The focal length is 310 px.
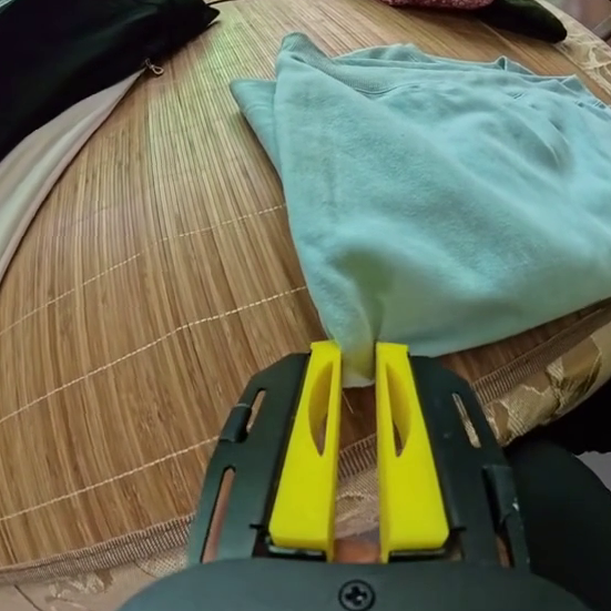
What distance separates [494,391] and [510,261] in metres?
0.093

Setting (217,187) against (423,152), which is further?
(217,187)

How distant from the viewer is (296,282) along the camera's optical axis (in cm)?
22.3

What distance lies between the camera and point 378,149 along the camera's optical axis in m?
0.211

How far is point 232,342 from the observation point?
20.6 cm

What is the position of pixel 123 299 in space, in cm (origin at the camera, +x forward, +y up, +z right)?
(22.1, 0.8, -13.9)

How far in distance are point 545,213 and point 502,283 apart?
0.275 ft

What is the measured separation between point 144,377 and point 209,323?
0.058m

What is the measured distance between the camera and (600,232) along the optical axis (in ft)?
0.616

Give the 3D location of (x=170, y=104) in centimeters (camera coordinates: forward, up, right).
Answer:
(32.6, 24.4, -16.9)

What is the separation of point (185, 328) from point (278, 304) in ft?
0.219

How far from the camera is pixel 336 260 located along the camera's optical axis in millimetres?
176

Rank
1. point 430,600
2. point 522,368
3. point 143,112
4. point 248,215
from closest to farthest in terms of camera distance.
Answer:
point 430,600 → point 522,368 → point 248,215 → point 143,112

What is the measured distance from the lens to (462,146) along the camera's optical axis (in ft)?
0.756

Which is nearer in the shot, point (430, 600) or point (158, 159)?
point (430, 600)

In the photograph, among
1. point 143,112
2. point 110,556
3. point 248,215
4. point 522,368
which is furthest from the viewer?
point 143,112

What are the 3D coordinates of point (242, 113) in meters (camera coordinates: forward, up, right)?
(0.310, 0.208, -0.074)

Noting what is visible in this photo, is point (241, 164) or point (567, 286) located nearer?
point (567, 286)

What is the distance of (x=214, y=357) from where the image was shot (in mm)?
201

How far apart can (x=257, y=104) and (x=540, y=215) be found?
0.264 meters

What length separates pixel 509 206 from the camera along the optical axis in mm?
185

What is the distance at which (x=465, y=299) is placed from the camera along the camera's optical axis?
17.5 cm

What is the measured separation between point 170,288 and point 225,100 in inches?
9.65
